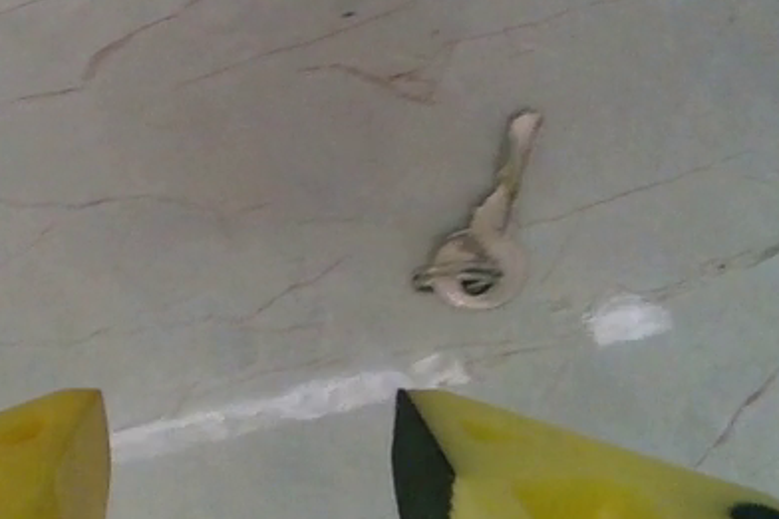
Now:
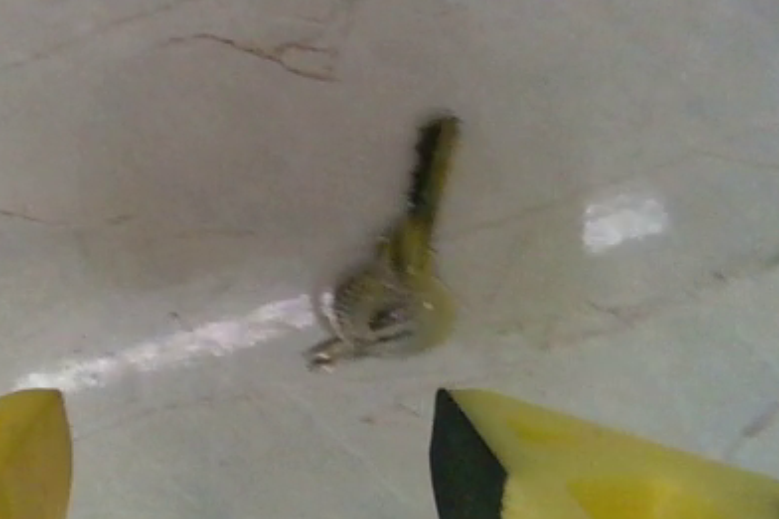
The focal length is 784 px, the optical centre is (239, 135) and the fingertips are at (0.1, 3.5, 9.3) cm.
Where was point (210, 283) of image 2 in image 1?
[324, 262]
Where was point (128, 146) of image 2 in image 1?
[268, 149]
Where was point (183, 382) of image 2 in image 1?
[293, 347]
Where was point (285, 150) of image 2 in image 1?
[392, 155]
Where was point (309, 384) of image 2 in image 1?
[397, 348]
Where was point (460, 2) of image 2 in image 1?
[528, 48]
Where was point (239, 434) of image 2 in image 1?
[335, 393]
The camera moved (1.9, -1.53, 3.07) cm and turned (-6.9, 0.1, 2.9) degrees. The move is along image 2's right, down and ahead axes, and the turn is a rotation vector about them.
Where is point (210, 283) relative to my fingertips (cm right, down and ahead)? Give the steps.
Same point in image 1: (324, 262)
Lens distortion: small
Without the rotation = (324, 262) rotated by (6.9, -0.1, -2.9) degrees = (325, 162)
Parallax in y = 162 - 283 = -121 px
Pixels from centre = 162 - 135 = 27 px
Depth = (focal length * move down - pixels from centre * move ahead) / parallax = (784 * (-1.53) - 27 * 3.07) / (-121) = (-1199.52 - 82.89) / (-121) = -1282.41 / (-121) = 10.6 cm
Right of the camera = (x - centre x) * depth / focal length = (210 - 239) * 10.6 / 784 = -0.4 cm
Down from the camera = (y - centre y) * depth / focal length = (283 - 135) * 10.6 / 784 = 2.0 cm
From the fingertips = (right, down, depth) - fingertips = (-0.4, 2.0, 10.6) - (0.1, 3.5, 9.3) = (-0.5, -1.5, 1.3) cm
Between the fingers? no
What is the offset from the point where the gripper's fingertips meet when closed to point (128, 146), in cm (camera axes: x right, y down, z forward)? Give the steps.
Same point in image 1: (268, 149)
Lens distortion: small
Without the rotation = (268, 149) rotated by (6.9, -0.1, -2.9) degrees = (265, 53)
Parallax in x = 265 - 128 = 137 px
Pixels from centre = 265 - 239 = 26 px
Depth = (focal length * move right - pixels from centre * move ahead) / parallax = (784 * 1.9 - 26 * 3.07) / 137 = (1489.6 - 79.82) / 137 = 1409.78 / 137 = 10.3 cm
Right of the camera = (x - centre x) * depth / focal length = (128 - 239) * 10.3 / 784 = -1.5 cm
Down from the camera = (y - centre y) * depth / focal length = (146 - 135) * 10.3 / 784 = 0.1 cm
From the fingertips = (right, down, depth) - fingertips = (-1.5, 0.1, 10.3) - (0.1, 3.5, 9.3) = (-1.6, -3.4, 1.0) cm
Between the fingers? no
